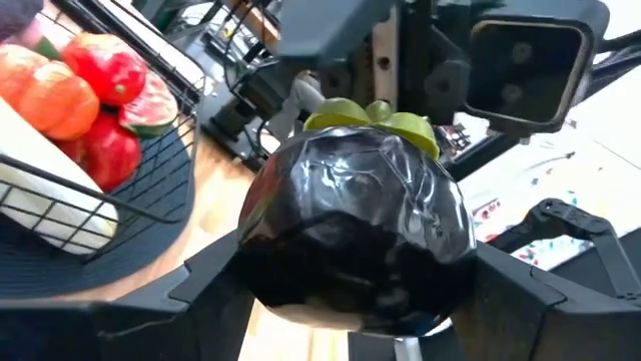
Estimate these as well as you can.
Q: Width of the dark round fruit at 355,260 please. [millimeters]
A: About 59 mm
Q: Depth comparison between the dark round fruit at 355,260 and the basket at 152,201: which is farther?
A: The basket
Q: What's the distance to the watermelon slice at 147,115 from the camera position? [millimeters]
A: About 342 mm
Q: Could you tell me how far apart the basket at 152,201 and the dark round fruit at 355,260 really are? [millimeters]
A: About 403 mm
